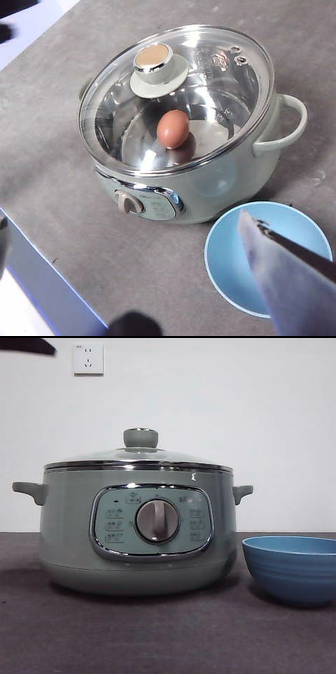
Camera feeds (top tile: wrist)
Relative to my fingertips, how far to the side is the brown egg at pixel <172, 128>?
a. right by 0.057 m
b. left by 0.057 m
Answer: a.
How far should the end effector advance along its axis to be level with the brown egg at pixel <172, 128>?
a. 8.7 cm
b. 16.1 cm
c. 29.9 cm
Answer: c.
